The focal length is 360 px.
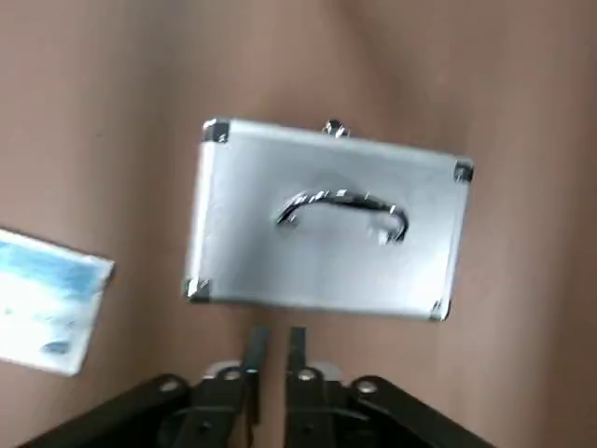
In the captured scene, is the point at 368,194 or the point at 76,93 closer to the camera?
the point at 368,194

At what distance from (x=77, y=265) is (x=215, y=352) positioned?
7.71 inches

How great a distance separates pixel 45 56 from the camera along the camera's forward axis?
0.401 metres

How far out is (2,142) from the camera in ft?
1.320

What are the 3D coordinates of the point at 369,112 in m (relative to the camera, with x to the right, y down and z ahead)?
(0.091, -0.152, 0.470)

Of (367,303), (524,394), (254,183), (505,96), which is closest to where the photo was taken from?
(254,183)

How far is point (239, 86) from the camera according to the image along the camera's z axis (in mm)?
439

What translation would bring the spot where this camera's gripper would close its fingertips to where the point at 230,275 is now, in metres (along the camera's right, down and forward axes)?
(-0.053, -0.010, 0.163)

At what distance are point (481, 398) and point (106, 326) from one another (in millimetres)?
540

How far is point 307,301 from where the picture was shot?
33.1 centimetres

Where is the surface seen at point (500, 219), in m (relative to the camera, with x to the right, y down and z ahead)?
(0.288, -0.014, 0.518)

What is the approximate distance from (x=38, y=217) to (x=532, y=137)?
0.653 metres

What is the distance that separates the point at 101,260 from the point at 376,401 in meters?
0.419

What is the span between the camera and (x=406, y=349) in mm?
514

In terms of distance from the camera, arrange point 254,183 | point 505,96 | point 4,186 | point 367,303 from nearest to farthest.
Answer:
1. point 254,183
2. point 367,303
3. point 4,186
4. point 505,96

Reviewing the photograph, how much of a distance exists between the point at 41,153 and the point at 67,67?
102 mm

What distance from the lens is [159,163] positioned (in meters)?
0.432

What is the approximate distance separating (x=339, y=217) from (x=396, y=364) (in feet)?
0.969

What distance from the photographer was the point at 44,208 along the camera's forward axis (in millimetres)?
416

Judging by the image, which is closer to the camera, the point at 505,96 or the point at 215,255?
the point at 215,255

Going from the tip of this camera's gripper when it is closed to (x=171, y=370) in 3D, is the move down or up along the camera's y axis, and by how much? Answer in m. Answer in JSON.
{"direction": "down", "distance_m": 0.129}

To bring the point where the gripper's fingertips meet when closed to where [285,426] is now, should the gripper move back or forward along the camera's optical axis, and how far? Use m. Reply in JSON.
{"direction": "back", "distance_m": 0.073}

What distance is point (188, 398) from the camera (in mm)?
108

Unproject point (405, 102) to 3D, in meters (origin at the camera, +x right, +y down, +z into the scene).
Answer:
(0.139, -0.168, 0.476)

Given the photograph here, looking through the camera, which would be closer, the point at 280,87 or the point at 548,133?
the point at 280,87

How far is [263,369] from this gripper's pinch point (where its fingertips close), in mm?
354

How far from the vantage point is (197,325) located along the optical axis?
0.460 metres
